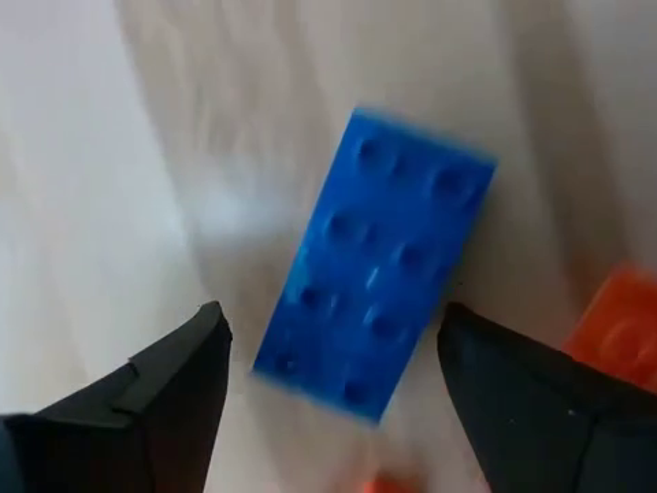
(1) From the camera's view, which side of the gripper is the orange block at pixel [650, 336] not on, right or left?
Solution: left
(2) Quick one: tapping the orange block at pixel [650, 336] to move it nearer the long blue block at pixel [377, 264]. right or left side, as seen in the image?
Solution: right
